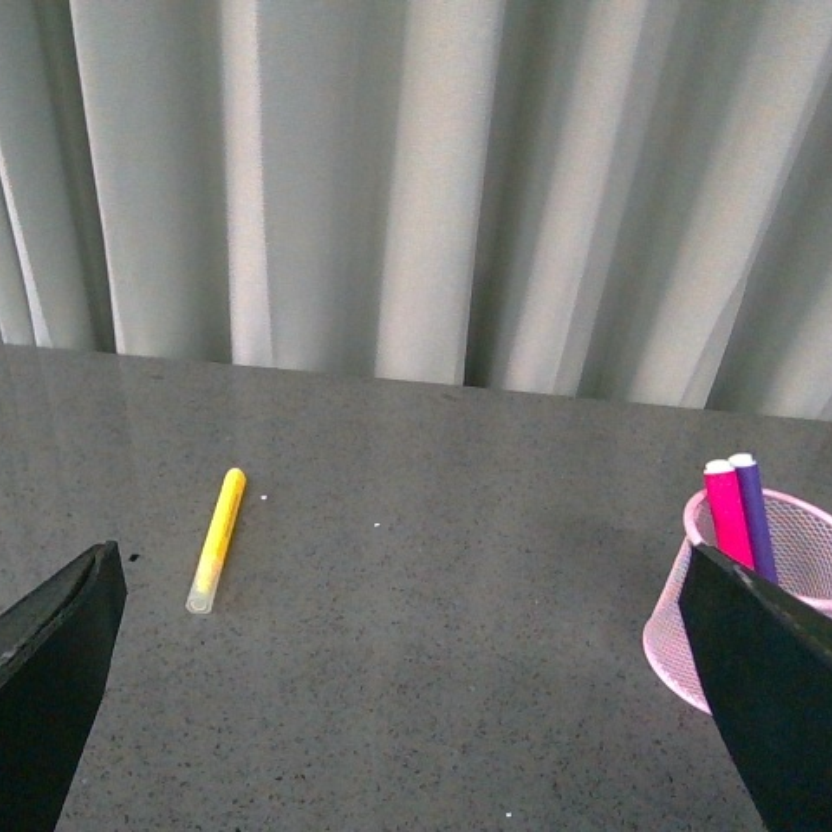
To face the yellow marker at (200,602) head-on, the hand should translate 89 millimeters to the left and 234 millimeters down.
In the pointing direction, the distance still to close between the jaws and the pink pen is 209 millimeters.
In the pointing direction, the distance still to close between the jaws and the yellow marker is 234 millimeters.
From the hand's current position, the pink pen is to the right.
